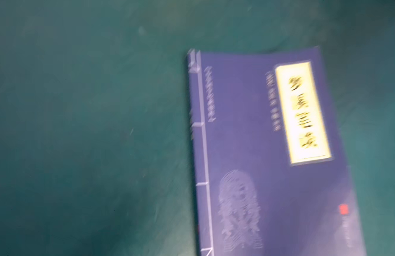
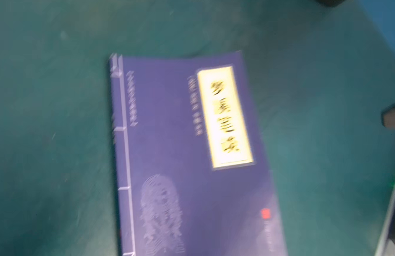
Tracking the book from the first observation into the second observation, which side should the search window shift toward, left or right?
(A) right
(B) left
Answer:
B
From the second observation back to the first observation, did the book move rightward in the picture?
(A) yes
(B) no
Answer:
A
